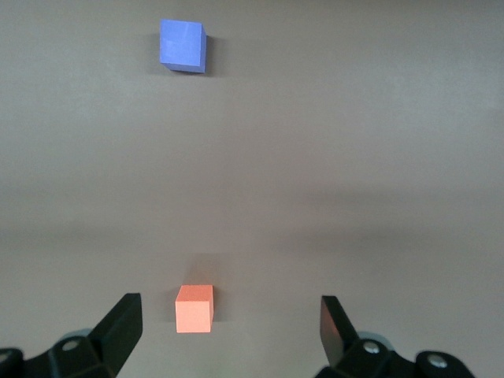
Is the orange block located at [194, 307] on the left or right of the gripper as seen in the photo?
For the orange block located at [194, 307], it's left.
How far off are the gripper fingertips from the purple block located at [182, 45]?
Close to 16.0 inches.
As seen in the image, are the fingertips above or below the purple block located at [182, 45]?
The fingertips appear below the purple block located at [182, 45] in the image.
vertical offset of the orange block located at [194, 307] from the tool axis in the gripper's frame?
Nudge it 7.5 inches down.
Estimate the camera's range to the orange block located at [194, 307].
21.2 inches from the camera.
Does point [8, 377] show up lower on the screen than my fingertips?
Yes.
